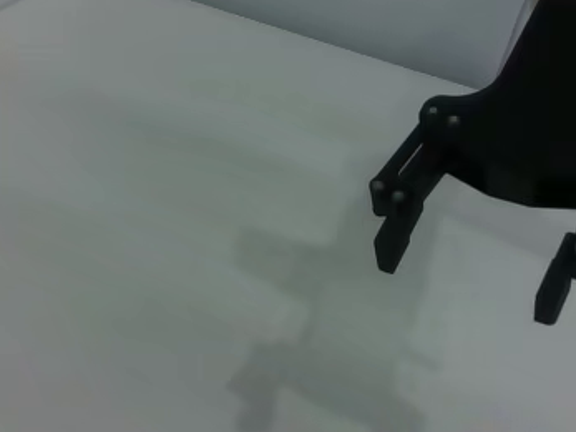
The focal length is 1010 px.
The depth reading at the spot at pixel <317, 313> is 55 centimetres.
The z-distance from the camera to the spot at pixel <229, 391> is 47 centimetres.
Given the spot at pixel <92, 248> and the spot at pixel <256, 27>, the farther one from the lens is the spot at pixel <256, 27>.
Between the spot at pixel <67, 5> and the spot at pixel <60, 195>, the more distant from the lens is the spot at pixel <67, 5>.
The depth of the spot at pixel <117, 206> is 59 centimetres.
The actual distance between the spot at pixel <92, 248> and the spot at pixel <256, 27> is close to 41 centimetres.
